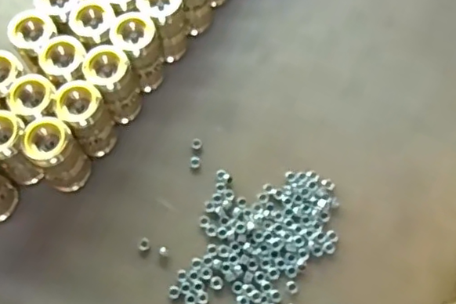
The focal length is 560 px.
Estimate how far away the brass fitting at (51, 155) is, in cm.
38.9
